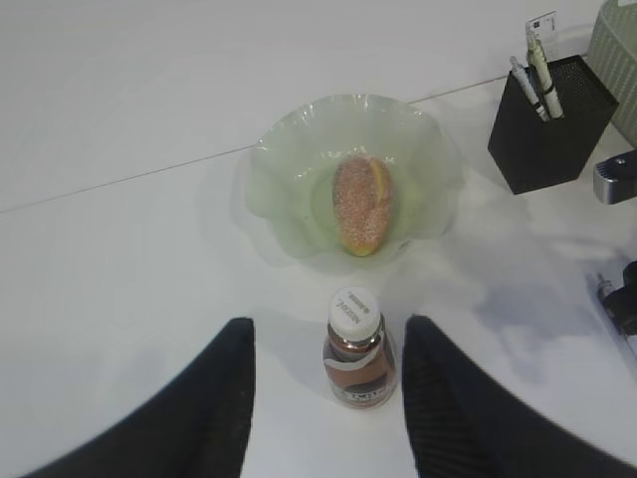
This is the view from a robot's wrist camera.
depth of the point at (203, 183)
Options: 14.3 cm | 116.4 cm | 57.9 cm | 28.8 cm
57.9 cm
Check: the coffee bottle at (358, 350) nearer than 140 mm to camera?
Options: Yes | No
No
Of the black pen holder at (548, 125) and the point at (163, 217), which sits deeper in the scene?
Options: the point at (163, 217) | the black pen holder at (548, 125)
the point at (163, 217)
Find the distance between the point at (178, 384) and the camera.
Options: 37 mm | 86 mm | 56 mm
86 mm
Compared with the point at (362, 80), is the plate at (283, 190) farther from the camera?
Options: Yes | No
No
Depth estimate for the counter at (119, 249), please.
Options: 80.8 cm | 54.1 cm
54.1 cm
